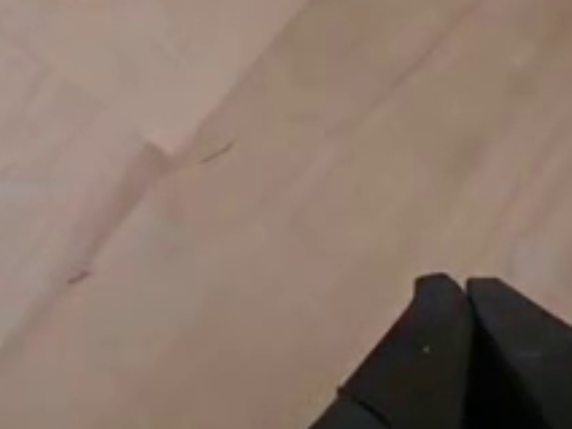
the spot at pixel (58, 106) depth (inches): 6.6
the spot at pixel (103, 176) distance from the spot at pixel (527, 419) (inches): 4.3
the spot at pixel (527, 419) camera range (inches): 2.8
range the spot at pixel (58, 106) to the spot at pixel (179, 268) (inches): 1.5
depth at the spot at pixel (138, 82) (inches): 6.6
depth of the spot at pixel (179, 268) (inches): 6.4
